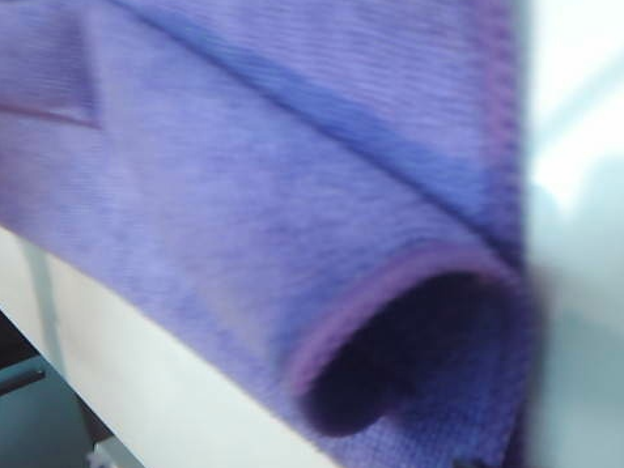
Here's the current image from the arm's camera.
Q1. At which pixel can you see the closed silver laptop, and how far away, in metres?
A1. no closed silver laptop visible

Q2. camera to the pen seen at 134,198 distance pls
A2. no pen visible

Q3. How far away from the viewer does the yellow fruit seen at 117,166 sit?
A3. yellow fruit not visible

